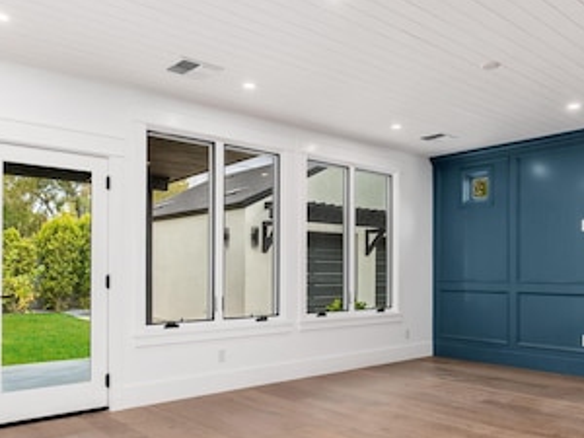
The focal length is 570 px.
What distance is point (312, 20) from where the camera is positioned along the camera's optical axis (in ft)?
12.1

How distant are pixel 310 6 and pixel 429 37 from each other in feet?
2.90

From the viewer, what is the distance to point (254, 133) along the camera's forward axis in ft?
19.4

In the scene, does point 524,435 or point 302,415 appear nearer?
point 524,435

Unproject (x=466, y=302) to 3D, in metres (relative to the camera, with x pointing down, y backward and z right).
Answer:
(1.10, -7.21, 2.30)

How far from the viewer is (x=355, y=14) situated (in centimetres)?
357

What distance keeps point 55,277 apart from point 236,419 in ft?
5.92

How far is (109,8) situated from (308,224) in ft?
11.1

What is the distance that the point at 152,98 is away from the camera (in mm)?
5300

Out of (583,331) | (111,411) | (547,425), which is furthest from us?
(583,331)

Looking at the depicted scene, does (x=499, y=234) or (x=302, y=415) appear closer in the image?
(x=302, y=415)

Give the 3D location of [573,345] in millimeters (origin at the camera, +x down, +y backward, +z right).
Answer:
(1419, -5993, 3166)

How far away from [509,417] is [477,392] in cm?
95

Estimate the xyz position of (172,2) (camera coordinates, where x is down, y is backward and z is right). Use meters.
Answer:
(-1.24, -3.54, -0.67)

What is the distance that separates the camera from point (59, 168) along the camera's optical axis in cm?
481

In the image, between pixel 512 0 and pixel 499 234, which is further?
pixel 499 234

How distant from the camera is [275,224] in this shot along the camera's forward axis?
20.1 ft

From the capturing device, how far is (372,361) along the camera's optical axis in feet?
22.3

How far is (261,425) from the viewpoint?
426 cm

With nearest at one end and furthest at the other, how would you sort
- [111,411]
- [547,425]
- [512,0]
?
[512,0] < [547,425] < [111,411]

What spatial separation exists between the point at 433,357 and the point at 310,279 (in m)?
2.23

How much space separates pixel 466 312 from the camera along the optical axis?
7.20 metres

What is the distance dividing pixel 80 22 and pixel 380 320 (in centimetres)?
464
